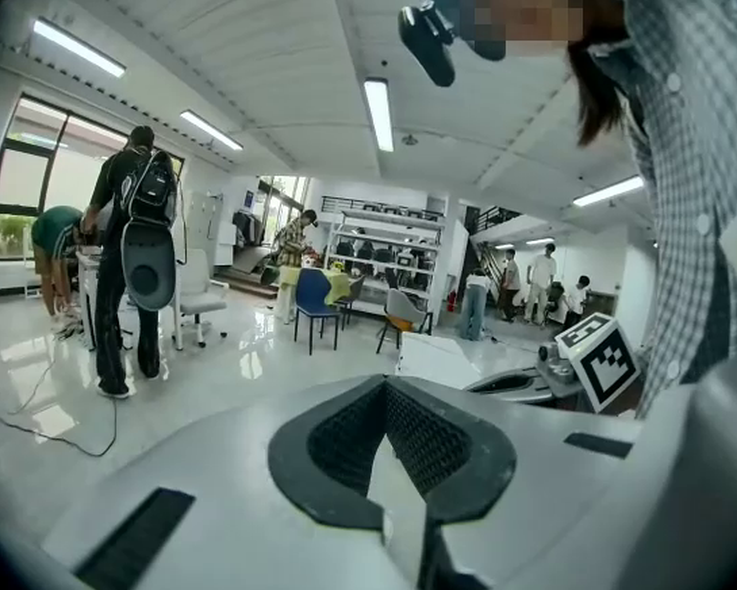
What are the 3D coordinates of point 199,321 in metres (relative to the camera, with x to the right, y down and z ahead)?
(-1.699, 0.287, 1.754)

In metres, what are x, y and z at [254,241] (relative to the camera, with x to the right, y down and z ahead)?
(-3.066, -1.396, 5.033)

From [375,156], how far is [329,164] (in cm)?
133.6

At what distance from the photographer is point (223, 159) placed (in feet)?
11.722

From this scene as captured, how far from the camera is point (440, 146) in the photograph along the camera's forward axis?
242.6 cm

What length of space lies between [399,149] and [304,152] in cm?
178.3

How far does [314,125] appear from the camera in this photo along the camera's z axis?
2.325m

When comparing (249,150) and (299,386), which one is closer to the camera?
(299,386)

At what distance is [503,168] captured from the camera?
226.8cm

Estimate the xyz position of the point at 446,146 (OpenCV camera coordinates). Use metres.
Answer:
(1.107, -2.121, 2.380)

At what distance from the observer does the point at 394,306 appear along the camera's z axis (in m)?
1.970

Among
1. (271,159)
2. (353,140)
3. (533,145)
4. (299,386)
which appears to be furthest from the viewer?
(271,159)

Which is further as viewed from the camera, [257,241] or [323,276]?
[257,241]

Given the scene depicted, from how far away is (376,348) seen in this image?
7.902 ft

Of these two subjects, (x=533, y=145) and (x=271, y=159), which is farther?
(x=271, y=159)

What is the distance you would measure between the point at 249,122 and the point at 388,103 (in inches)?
91.70

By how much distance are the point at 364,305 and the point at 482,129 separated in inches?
129.22

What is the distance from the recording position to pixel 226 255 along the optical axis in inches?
168.75

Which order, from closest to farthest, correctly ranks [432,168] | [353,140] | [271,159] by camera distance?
1. [353,140]
2. [432,168]
3. [271,159]

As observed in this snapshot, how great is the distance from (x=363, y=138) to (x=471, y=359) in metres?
3.521

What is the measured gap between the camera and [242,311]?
2.728 m

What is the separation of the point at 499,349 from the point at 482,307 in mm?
745

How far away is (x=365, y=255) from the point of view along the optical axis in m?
3.408
